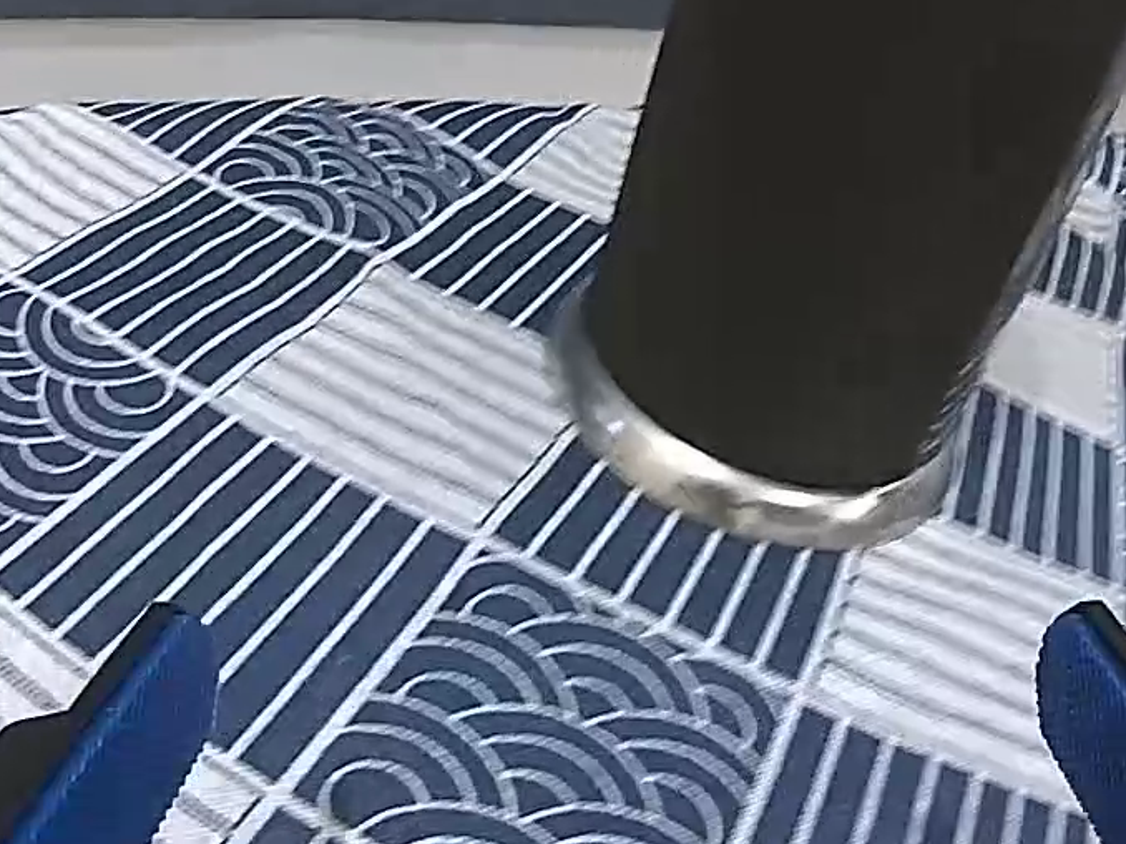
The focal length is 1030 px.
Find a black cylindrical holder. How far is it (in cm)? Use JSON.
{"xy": [905, 35], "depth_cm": 17.4}
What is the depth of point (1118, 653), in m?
0.09
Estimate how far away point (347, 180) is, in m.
0.31
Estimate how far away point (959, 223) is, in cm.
19.4
